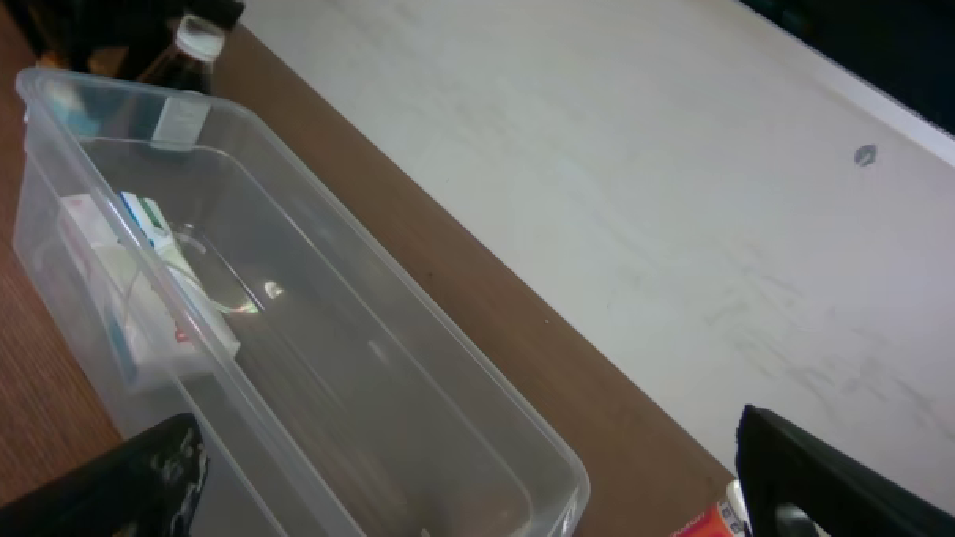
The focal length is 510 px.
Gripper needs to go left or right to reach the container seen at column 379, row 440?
left

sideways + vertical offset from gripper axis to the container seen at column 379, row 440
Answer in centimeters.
4.6 to the left, then 16.4 down

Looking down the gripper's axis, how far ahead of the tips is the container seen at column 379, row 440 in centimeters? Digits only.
16.7

